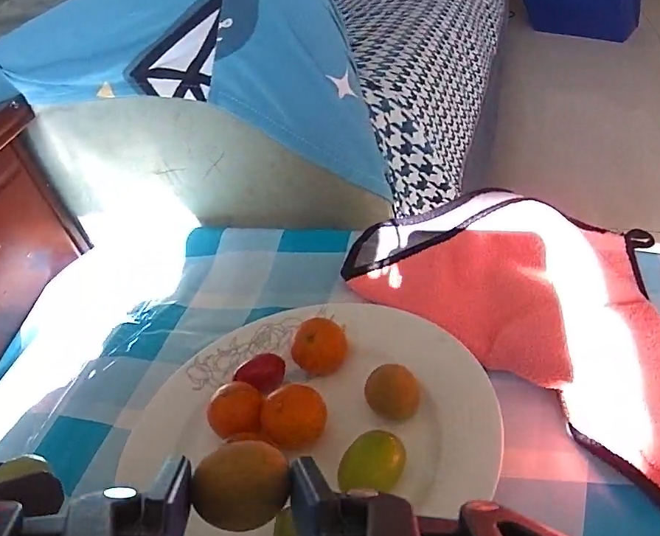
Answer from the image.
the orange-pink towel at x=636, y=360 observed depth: 21.8cm
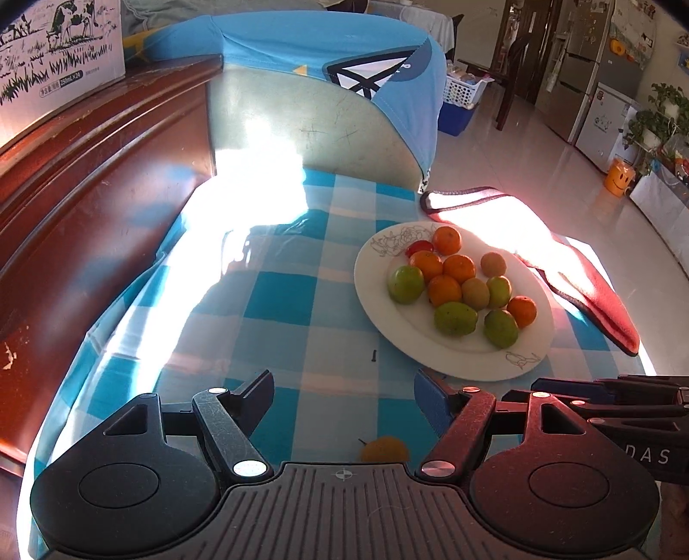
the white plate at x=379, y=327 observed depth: 24.8cm
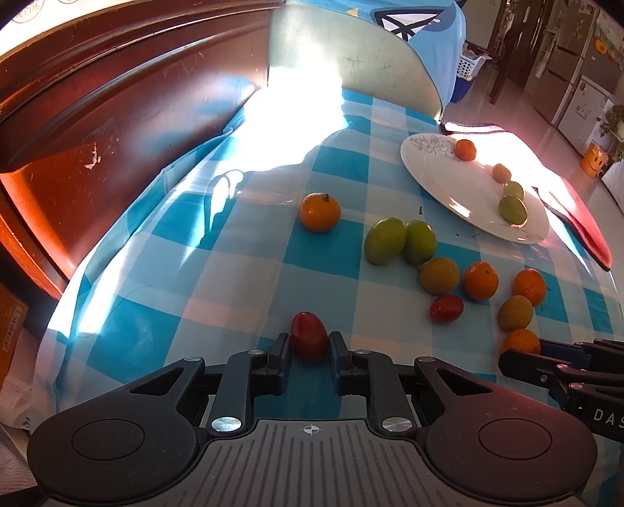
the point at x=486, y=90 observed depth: 193.0cm
